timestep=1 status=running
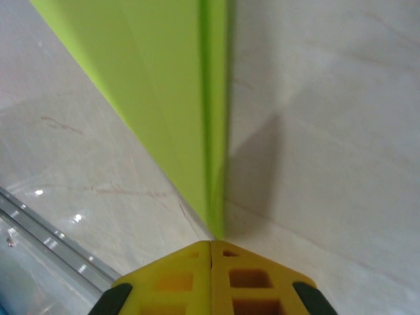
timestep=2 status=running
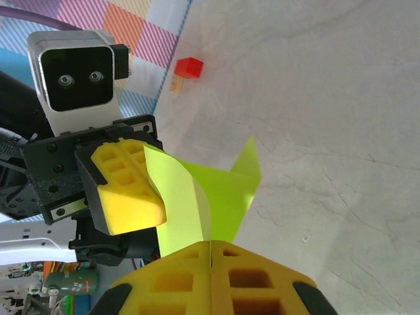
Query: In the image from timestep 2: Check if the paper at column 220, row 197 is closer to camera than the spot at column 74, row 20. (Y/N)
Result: Y
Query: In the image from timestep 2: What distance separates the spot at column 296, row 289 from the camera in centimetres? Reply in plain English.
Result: Relative to the camera, the spot at column 296, row 289 sits at a depth of 6.0 cm.
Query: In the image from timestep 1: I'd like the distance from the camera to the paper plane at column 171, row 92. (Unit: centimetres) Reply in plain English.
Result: From where the picture was taken, the paper plane at column 171, row 92 is about 7.6 cm away.
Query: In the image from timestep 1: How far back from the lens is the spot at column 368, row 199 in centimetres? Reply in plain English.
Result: Relative to the camera, the spot at column 368, row 199 sits at a depth of 5.9 cm.
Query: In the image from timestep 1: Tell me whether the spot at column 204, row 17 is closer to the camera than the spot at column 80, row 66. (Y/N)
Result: Y
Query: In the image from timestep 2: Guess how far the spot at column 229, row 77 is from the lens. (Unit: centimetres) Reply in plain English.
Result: The camera is separated from the spot at column 229, row 77 by 40.5 cm.
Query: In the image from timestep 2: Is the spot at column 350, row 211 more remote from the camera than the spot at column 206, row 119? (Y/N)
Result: N
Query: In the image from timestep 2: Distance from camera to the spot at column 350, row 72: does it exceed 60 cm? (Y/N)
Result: N
